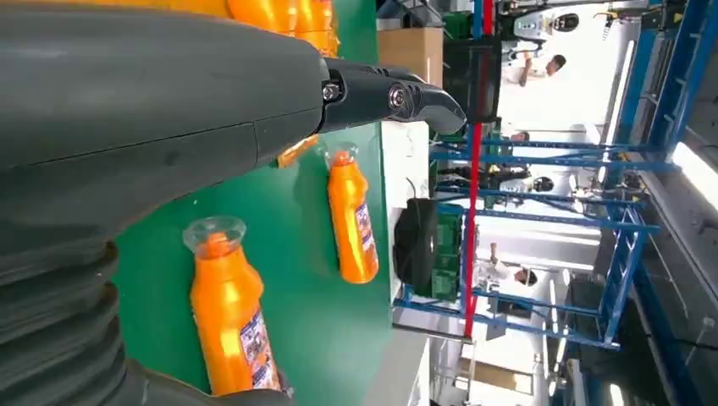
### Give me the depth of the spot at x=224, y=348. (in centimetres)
About 38.8 centimetres

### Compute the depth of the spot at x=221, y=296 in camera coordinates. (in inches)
About 14.9 inches

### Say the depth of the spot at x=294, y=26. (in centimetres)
About 44.4 centimetres

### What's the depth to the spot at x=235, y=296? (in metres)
About 0.385 metres

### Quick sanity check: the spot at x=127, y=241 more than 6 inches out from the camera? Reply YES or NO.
YES

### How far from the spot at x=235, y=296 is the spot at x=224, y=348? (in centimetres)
About 5.9 centimetres

